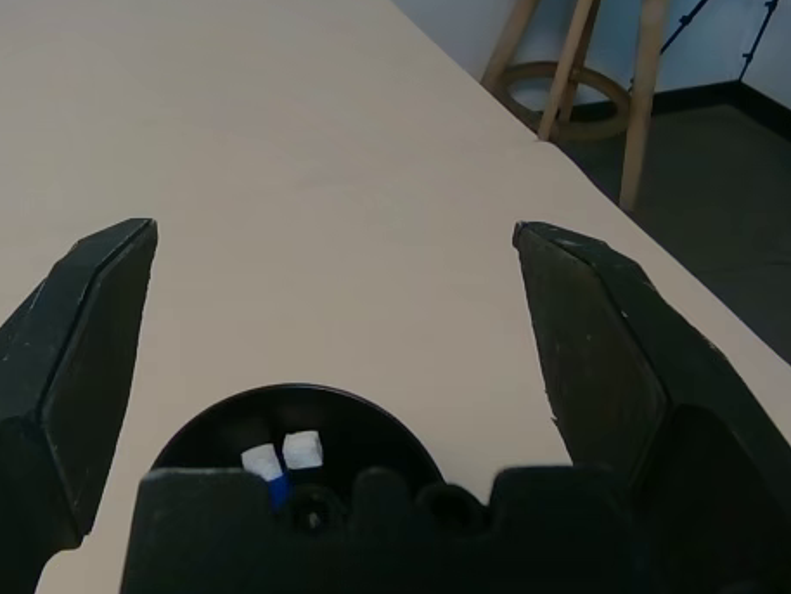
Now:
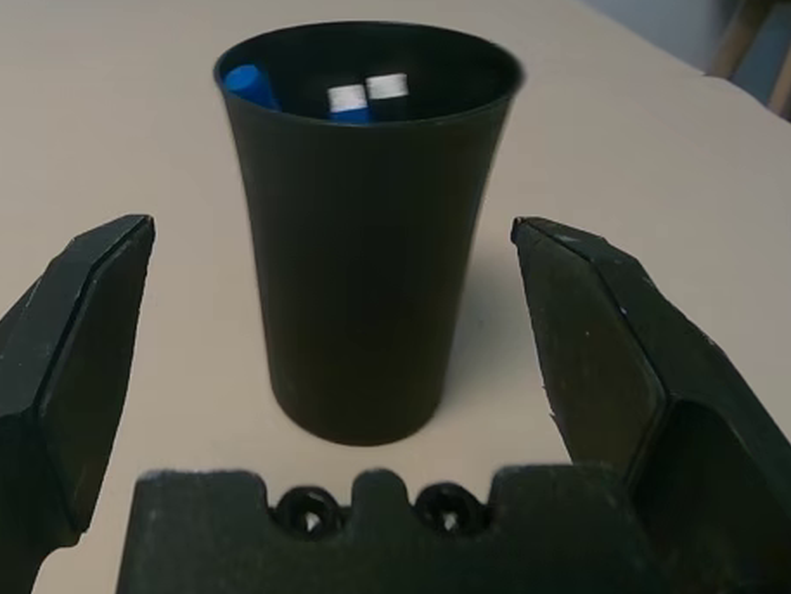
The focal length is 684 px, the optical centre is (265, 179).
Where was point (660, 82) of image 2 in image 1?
[506, 161]
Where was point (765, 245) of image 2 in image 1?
hidden
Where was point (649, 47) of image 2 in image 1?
[489, 105]
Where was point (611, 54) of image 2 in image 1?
[458, 120]
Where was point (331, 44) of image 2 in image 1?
[255, 430]
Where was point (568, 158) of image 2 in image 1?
[445, 300]
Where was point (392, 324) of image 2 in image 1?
out of view
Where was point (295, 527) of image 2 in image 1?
on the gripper
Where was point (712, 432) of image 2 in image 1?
on the gripper
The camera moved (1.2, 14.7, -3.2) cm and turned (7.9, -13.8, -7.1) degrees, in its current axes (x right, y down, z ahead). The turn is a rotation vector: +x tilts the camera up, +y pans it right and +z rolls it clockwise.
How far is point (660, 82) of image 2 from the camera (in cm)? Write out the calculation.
Same point in image 1: (506, 161)
Lens distortion: small
Corrected for the turn = (506, 161) rotated by (-7.9, 13.8, 7.1) degrees = (710, 305)
Disparity in y = 305 - 82 = 223 px
Pixels from centre = 305 - 179 = 126 px
Depth = (focal length * move down - pixels from centre * move ahead) / disparity = (684 * 14.7 - 126 * (-3.2)) / 223 = (10054.8 - (-403.2)) / 223 = 10458 / 223 = 46.9 cm
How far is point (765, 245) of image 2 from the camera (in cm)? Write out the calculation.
Same point in image 1: hidden, so can't triangulate
Depth by eye: about 29.2 cm
